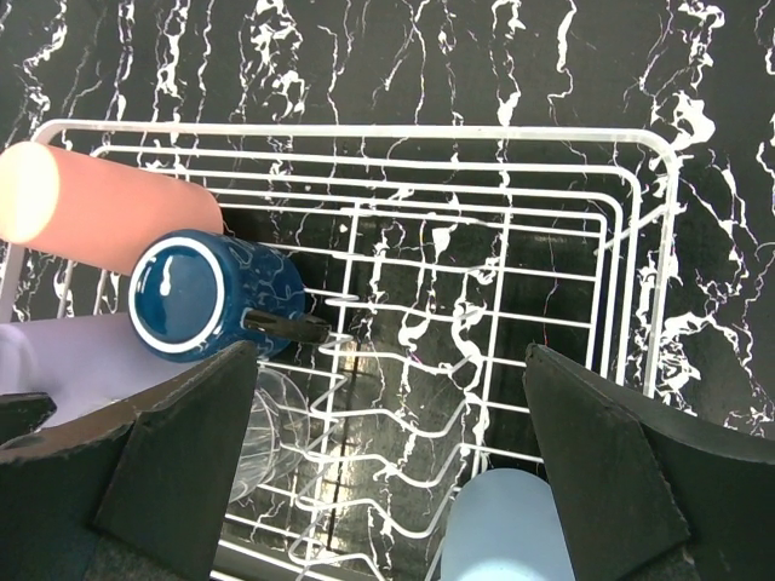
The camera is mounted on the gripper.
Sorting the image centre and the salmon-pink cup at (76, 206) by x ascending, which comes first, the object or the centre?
the object
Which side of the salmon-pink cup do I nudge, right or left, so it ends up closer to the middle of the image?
left
